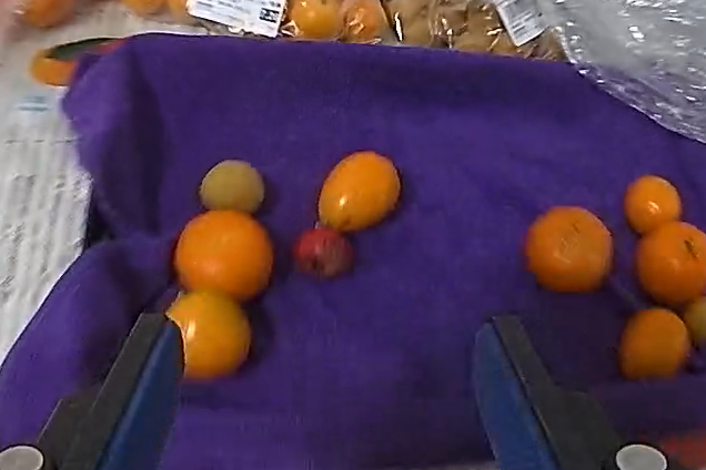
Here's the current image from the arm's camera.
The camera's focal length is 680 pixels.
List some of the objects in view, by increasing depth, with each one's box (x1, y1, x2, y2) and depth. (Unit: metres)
1. orange fruit: [167, 289, 251, 380]; 0.243 m
2. orange fruit: [618, 308, 692, 380]; 0.266 m
3. orange fruit: [173, 210, 273, 302]; 0.267 m
4. red round fruit: [293, 226, 354, 278]; 0.286 m
5. orange fruit: [525, 206, 613, 293]; 0.295 m
6. orange fruit: [317, 152, 401, 233]; 0.307 m
7. orange fruit: [624, 175, 682, 235]; 0.327 m

